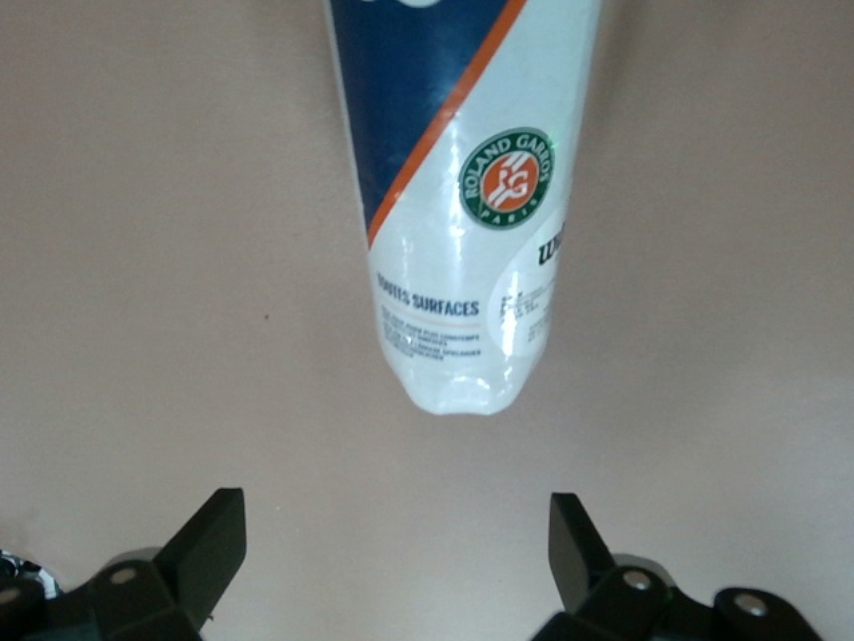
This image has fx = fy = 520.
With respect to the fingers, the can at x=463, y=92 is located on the right.
